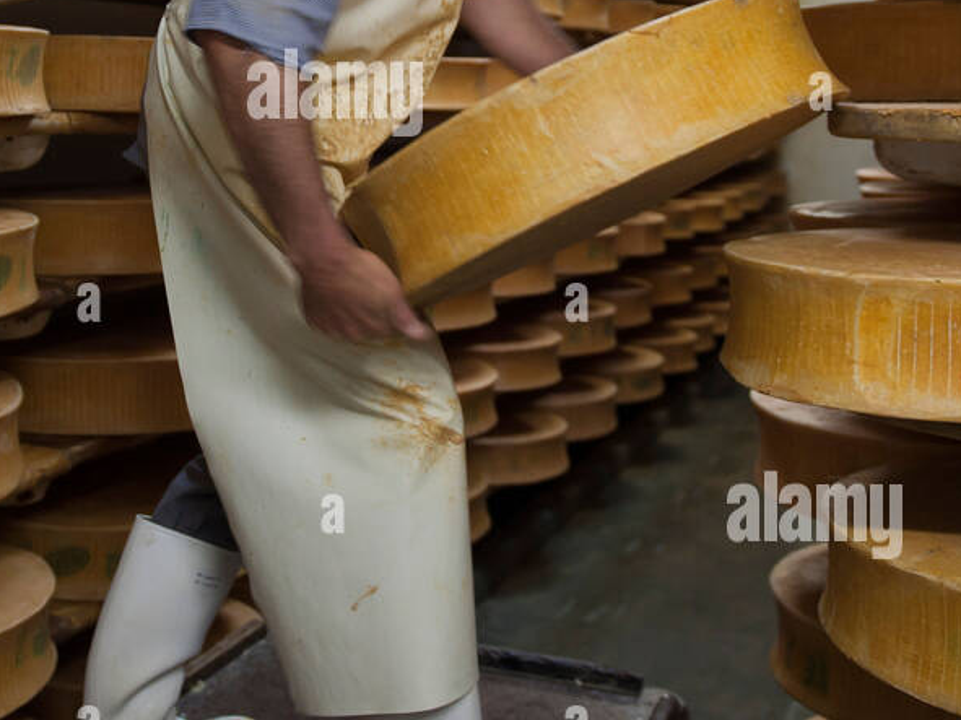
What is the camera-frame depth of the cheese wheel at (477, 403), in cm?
350.4
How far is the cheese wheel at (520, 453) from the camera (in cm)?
396.9
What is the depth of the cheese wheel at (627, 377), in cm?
511.7
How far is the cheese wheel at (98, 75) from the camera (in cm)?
251.0
